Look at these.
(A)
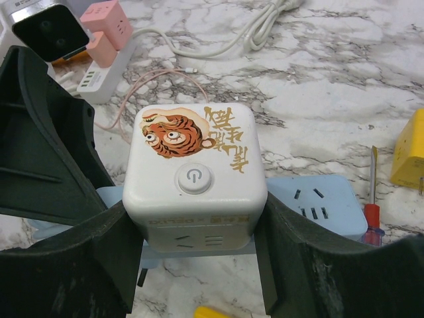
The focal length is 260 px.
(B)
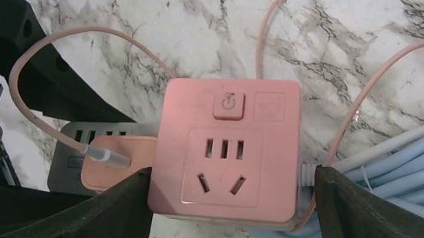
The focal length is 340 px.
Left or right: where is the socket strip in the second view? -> left
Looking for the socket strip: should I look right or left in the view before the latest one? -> right
